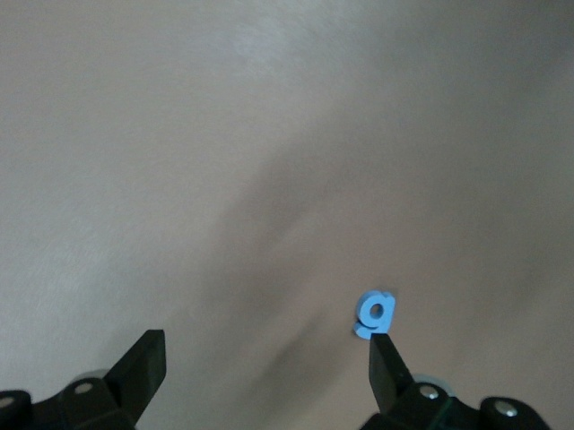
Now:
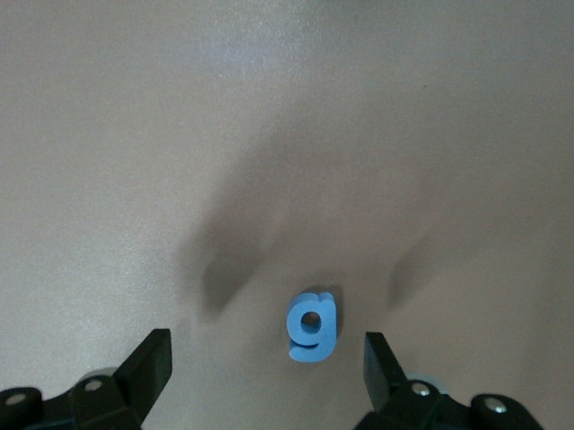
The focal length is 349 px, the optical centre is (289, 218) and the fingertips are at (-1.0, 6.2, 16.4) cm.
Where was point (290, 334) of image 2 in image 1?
[360, 318]
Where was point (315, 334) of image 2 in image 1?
[377, 320]
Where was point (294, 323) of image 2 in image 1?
[366, 310]
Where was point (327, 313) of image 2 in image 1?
[389, 306]
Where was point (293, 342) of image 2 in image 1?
[361, 324]
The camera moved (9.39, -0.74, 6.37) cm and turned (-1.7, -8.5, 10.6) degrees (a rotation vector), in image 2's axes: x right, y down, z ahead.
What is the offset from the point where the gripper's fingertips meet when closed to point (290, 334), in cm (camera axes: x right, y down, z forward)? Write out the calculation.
Match in image 1: (360, 318)
Lens distortion: small
Corrected for the turn = (360, 318) rotated by (1.7, 8.5, -10.6) degrees = (432, 291)
Parallax in x = 432 - 290 = 142 px
Pixels from centre = 432 - 289 = 143 px
Depth = (focal length * move right - pixels from centre * move ahead) / parallax = (349 * 9.39 - 143 * 6.37) / 142 = (3277.11 - 910.91) / 142 = 2366.2 / 142 = 16.7 cm
Right of the camera = (x - centre x) * depth / focal length = (290 - 289) * 16.7 / 349 = 0.0 cm
Down from the camera = (y - centre y) * depth / focal length = (334 - 218) * 16.7 / 349 = 5.6 cm
Offset = (right, down, depth) - fingertips = (0.0, 5.6, 16.7) - (-1.0, 6.2, 16.4) = (1.0, -0.6, 0.3) cm
Would the fingertips close on that exact spot? yes
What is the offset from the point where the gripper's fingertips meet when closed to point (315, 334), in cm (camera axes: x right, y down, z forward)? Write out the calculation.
Match in image 1: (377, 320)
Lens distortion: small
Corrected for the turn = (377, 320) rotated by (1.7, 8.5, -10.6) degrees = (451, 290)
Parallax in x = 451 - 315 = 136 px
Pixels from centre = 451 - 289 = 162 px
Depth = (focal length * move right - pixels from centre * move ahead) / parallax = (349 * 9.39 - 162 * 6.37) / 136 = (3277.11 - 1031.94) / 136 = 2245.17 / 136 = 16.5 cm
Right of the camera = (x - centre x) * depth / focal length = (315 - 289) * 16.5 / 349 = 1.2 cm
Down from the camera = (y - centre y) * depth / focal length = (334 - 218) * 16.5 / 349 = 5.5 cm
Offset = (right, down, depth) - fingertips = (1.2, 5.5, 16.5) - (-1.0, 6.2, 16.4) = (2.2, -0.7, 0.1) cm
Would the fingertips close on that exact spot? maybe
